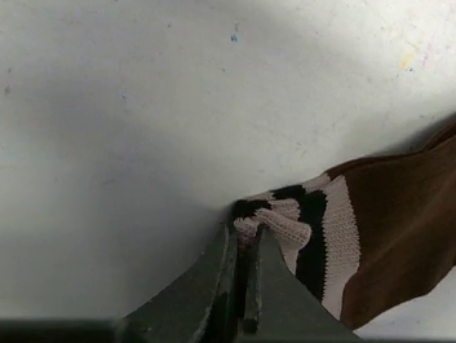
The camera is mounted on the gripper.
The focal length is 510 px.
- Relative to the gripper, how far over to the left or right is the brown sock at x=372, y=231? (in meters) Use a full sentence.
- The side-to-side move that centers the gripper on the brown sock at x=372, y=231 is 0.041 m right.
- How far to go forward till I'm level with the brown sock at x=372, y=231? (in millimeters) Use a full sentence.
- The remaining forward travel before the fingers are even with the brown sock at x=372, y=231 is 15 mm.
